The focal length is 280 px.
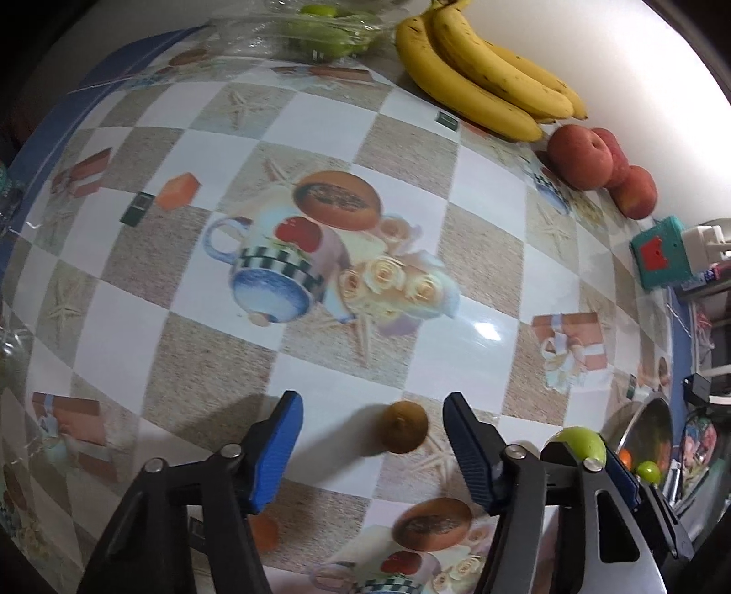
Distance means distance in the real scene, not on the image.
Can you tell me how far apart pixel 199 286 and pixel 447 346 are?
14.0 cm

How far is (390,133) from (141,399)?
235 millimetres

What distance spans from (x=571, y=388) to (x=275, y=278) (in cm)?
21.7

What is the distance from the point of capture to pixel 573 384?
17.0 cm

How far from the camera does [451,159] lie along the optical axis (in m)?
0.178

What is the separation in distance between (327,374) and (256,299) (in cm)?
5.3

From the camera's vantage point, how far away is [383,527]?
0.126m

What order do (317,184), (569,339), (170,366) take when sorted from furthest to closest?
(569,339) > (317,184) > (170,366)

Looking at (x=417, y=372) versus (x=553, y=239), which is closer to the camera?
(x=417, y=372)

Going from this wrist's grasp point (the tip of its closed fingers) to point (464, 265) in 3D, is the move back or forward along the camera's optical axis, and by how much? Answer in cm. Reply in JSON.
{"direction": "forward", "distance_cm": 3.4}

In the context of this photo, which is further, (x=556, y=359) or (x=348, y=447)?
(x=556, y=359)

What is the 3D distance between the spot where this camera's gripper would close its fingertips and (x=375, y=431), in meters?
0.022

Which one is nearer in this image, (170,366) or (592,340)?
(170,366)

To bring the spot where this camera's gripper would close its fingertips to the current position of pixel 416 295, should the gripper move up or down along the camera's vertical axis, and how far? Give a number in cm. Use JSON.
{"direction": "up", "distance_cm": 4.9}

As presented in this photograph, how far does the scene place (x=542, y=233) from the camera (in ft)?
0.613

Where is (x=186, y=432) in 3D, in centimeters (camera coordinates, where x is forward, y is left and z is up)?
(11.5, 9.5, -5.7)

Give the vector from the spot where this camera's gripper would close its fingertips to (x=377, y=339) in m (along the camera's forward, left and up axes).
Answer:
(0.015, -0.004, 0.026)

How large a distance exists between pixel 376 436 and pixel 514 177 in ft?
0.730

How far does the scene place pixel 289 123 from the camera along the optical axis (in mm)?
156

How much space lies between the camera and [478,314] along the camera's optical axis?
160 mm

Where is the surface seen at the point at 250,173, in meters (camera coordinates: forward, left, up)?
(0.145, 0.074, 0.092)

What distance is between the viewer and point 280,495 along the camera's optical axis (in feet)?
0.392

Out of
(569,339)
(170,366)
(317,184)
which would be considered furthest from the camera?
(569,339)

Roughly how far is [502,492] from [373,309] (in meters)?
0.107

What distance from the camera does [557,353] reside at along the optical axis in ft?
0.559

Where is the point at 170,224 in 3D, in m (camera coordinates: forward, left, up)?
(0.130, 0.120, 0.058)

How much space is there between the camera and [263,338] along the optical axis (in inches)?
5.24
